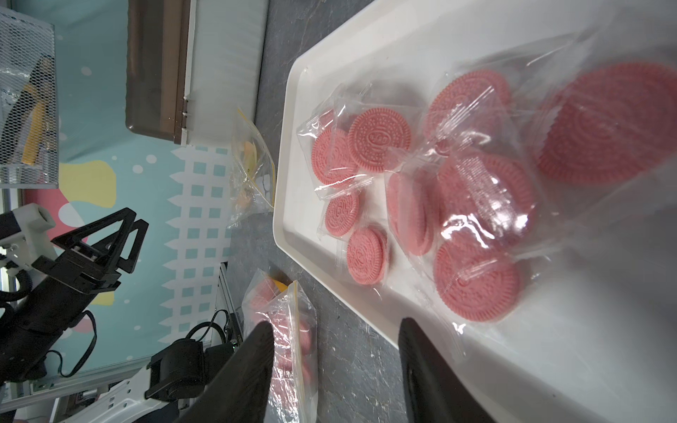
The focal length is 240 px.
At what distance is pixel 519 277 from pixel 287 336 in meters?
0.22

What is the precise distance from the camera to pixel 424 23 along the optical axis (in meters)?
0.17

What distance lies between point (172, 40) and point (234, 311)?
0.55 meters

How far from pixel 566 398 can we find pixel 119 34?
0.81m

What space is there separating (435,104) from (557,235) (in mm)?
86

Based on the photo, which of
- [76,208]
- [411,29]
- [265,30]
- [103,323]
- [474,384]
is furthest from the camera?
[103,323]

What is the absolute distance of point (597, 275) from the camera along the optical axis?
0.10 metres

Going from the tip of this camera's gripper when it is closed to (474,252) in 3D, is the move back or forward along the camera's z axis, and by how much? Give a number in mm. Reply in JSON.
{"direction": "forward", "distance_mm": 23}

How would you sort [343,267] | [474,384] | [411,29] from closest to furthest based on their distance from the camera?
[474,384], [411,29], [343,267]

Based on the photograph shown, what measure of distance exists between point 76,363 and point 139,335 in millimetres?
130

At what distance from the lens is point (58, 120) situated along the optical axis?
405 millimetres

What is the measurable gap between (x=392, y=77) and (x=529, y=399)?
0.21 m

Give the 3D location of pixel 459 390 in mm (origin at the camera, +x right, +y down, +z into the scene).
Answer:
(33, 45, 62)

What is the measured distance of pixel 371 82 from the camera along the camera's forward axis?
8.39 inches

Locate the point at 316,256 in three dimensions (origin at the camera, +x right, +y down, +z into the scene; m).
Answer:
(-0.018, 0.055, 0.271)

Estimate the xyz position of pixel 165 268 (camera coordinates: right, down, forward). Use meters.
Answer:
(-0.474, 0.170, 0.674)

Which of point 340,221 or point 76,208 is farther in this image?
point 76,208

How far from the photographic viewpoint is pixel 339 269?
233 mm

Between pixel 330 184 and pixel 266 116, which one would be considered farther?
pixel 266 116

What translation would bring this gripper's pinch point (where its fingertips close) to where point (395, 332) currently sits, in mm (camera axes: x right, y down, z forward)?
(43, 32, 68)

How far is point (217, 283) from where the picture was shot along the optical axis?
770 mm

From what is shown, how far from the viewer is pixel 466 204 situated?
0.380 feet

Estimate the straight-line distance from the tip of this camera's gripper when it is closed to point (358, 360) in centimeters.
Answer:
14.9

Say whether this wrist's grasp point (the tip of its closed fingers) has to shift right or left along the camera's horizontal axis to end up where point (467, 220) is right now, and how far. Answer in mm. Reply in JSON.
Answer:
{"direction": "right", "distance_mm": 66}

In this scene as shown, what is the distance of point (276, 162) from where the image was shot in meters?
0.41

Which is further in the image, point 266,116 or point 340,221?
point 266,116

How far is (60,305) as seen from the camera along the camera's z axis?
0.29 m
